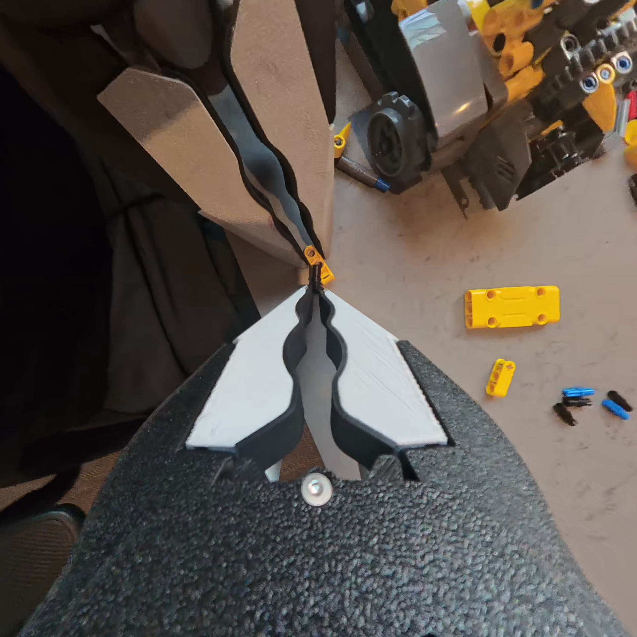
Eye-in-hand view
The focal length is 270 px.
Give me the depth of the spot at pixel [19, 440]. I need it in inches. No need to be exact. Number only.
10
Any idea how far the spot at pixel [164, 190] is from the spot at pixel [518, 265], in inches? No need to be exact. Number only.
8
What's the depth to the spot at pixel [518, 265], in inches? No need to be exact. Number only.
7
